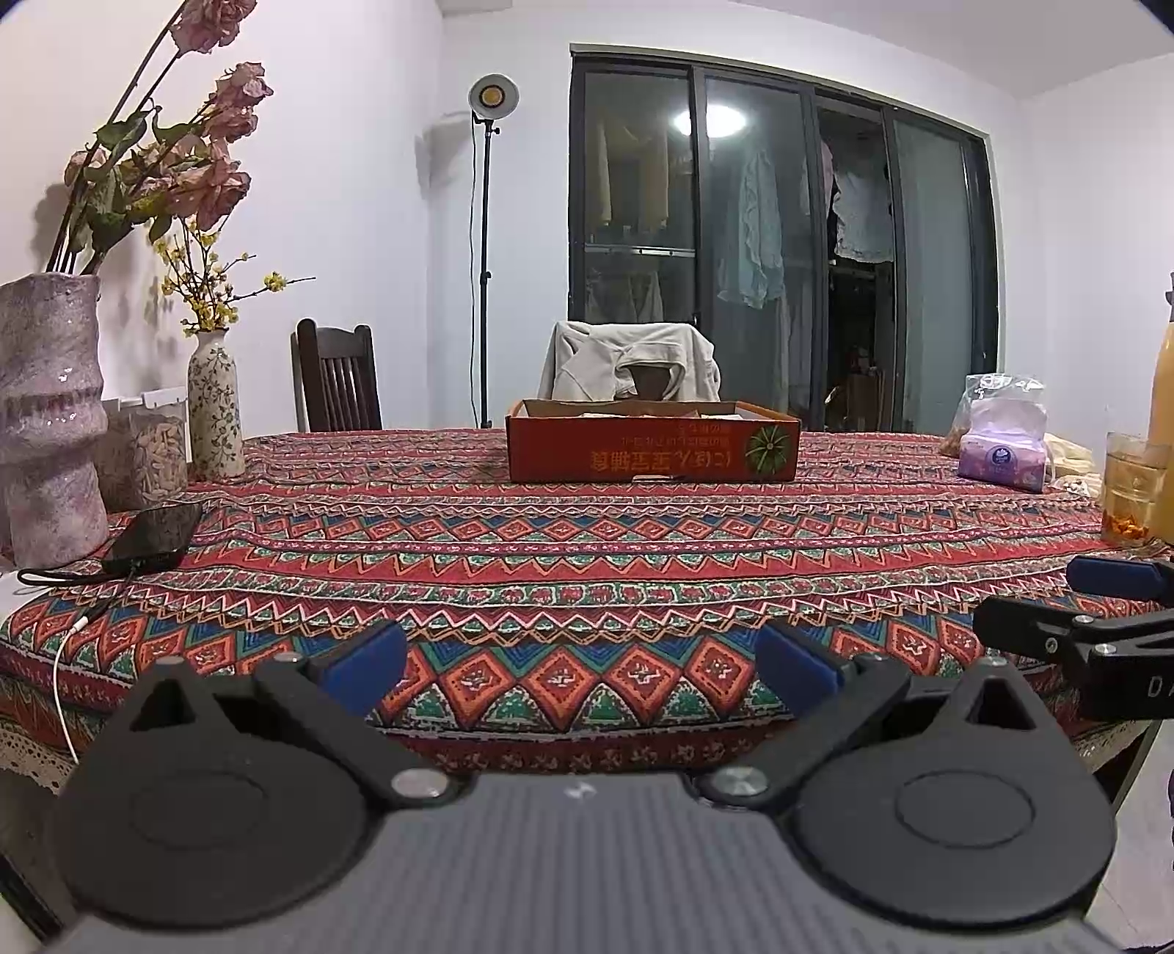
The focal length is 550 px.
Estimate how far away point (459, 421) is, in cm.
222.5
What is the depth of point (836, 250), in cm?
285.6
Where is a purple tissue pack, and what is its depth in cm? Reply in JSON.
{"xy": [1004, 448], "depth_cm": 57.4}
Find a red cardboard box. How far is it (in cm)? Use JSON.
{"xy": [727, 442], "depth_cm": 57.9}
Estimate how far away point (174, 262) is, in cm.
51.9
